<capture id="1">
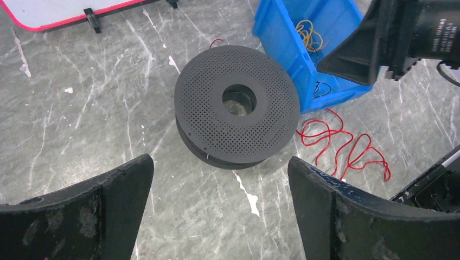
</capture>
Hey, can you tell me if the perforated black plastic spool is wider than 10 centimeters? Yep.
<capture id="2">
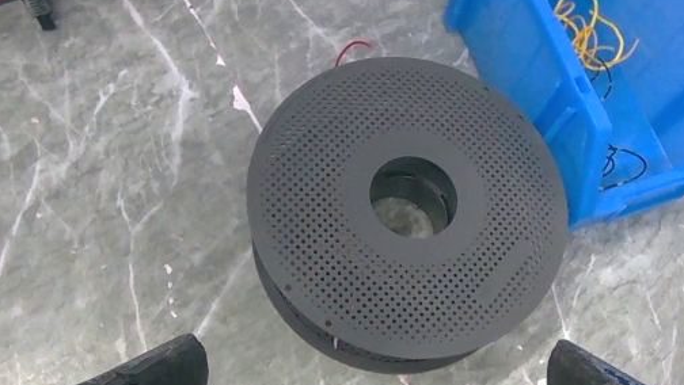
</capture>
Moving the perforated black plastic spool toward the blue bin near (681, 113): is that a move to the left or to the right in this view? Right.
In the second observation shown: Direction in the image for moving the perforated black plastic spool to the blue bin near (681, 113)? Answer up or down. Up.
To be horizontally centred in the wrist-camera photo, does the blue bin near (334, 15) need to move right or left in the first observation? Left.
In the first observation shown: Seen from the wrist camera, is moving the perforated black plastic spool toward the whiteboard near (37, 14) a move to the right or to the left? Left.
